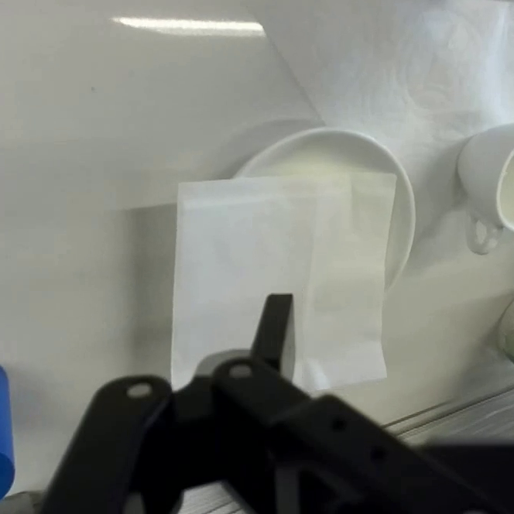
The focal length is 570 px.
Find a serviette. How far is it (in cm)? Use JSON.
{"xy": [245, 250], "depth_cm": 28.3}
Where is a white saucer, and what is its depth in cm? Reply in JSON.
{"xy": [403, 213], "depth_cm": 31.8}
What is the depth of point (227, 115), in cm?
26.1
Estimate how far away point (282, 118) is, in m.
0.275
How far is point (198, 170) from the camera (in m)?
0.263
